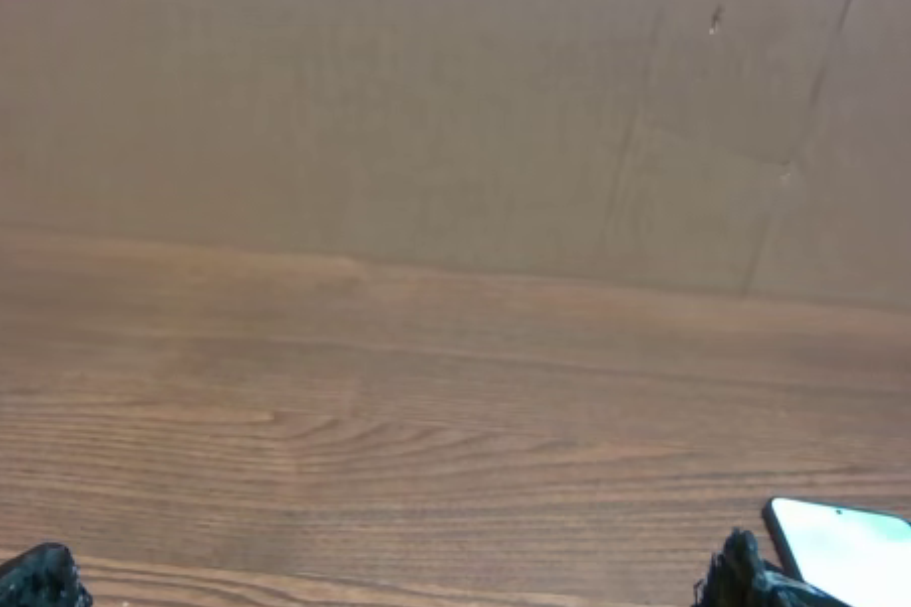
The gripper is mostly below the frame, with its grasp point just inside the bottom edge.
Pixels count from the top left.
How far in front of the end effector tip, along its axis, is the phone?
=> I'd say 178 mm.
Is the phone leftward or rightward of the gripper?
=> Right, I think.
